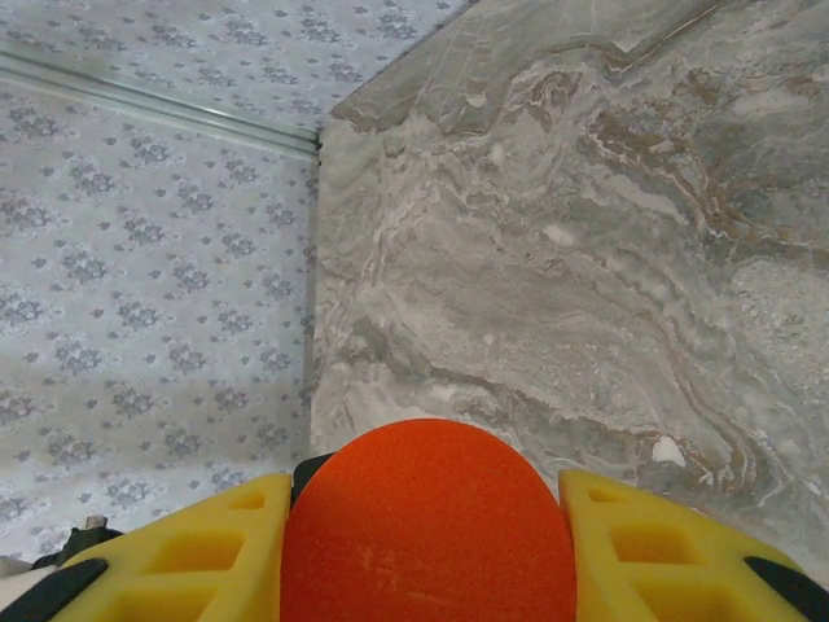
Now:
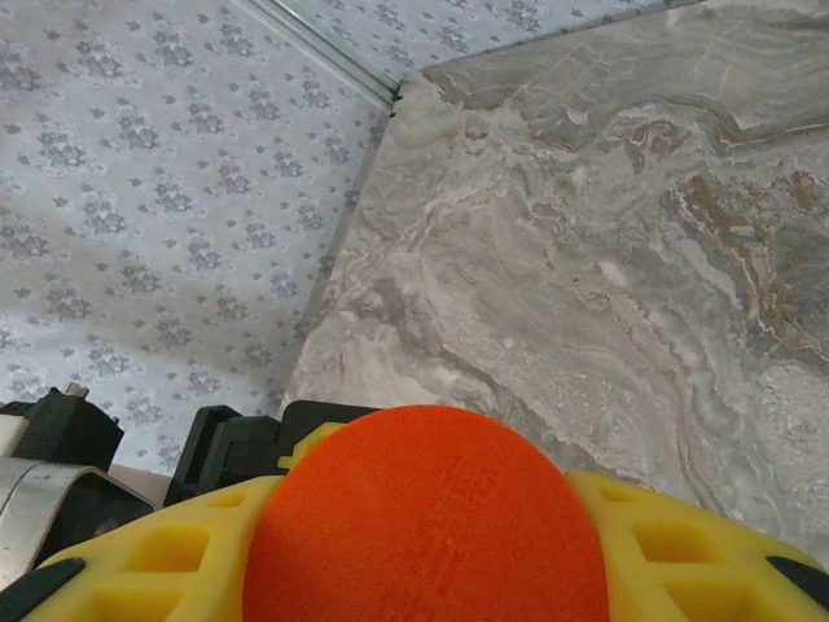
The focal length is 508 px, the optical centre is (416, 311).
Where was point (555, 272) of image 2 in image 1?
[507, 255]
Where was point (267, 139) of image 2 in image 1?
[210, 228]
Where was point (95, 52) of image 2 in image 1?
[19, 208]
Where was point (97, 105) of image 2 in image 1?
[37, 255]
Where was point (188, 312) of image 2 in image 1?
[190, 418]
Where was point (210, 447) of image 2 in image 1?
moved
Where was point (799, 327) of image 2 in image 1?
[749, 220]
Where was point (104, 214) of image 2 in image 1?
[77, 354]
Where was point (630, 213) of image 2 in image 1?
[554, 171]
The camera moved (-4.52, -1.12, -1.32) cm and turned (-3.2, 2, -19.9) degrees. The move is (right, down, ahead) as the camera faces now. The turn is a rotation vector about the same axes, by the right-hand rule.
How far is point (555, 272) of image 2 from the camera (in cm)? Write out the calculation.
Same point in image 1: (507, 255)
Lens distortion: small
Without the rotation = (507, 255) rotated by (3.2, -2, 19.9) degrees = (508, 258)
Disparity in x = 508 - 555 = -47 px
Pixels from centre = 508 - 416 = 92 px
Depth = (focal length * move right - pixels from centre * move ahead) / disparity = (508 * (-4.52) - 92 * (-1.32)) / (-47) = (-2296.16 - (-121.44)) / (-47) = -2174.72 / (-47) = 46.3 cm
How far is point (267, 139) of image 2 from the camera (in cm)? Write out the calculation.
Same point in image 1: (210, 228)
Lens distortion: small
Without the rotation = (210, 228) rotated by (3.2, -2, 19.9) degrees = (233, 127)
Disparity in x = 233 - 267 = -34 px
Pixels from centre = 233 - 416 = -183 px
Depth = (focal length * move right - pixels from centre * move ahead) / disparity = (508 * (-4.52) - (-183) * (-1.32)) / (-34) = (-2296.16 - 241.56) / (-34) = -2537.72 / (-34) = 74.6 cm
